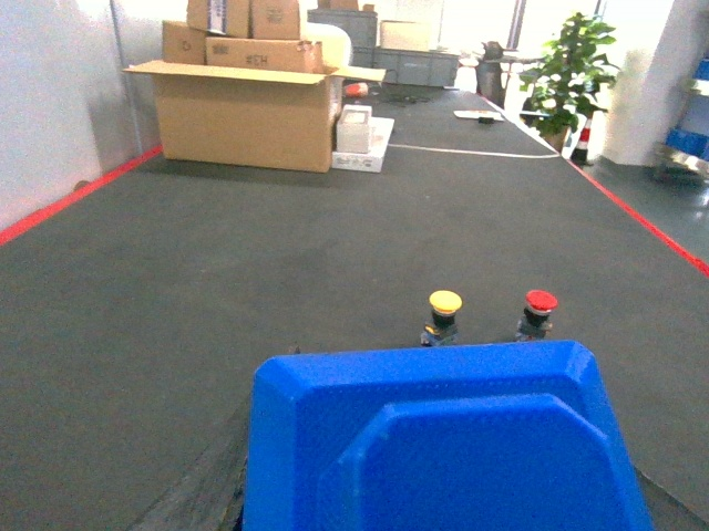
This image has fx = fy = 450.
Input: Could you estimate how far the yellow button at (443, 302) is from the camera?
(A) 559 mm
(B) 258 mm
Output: A
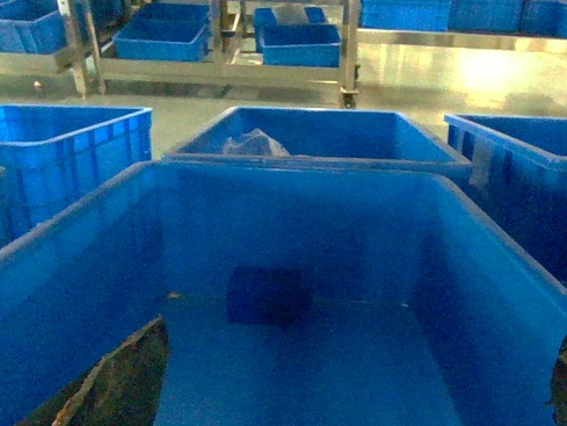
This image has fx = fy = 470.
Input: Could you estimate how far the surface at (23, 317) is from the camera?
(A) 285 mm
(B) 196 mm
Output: A
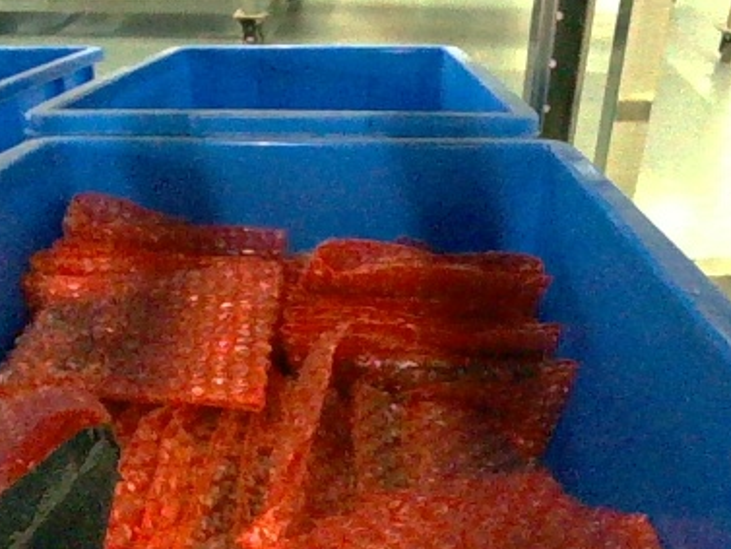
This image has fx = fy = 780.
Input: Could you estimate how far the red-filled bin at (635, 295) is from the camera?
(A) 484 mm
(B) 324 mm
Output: B
